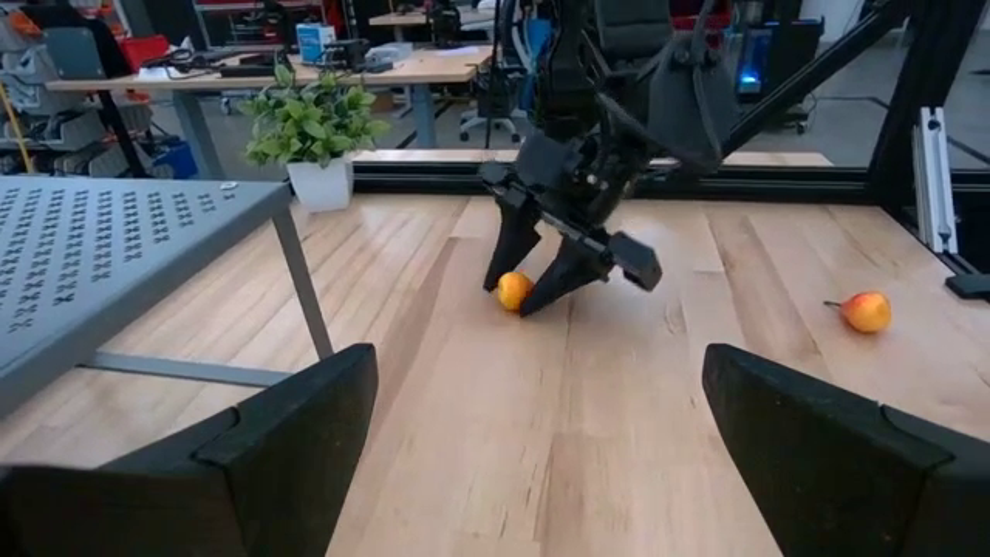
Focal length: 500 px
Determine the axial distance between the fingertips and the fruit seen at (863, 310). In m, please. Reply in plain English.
Still 0.247 m.
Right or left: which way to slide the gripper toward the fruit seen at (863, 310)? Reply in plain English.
I'd say right.
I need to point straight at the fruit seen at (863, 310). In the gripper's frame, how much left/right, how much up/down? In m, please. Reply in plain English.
Shift 0.263 m to the right and 0.090 m down.
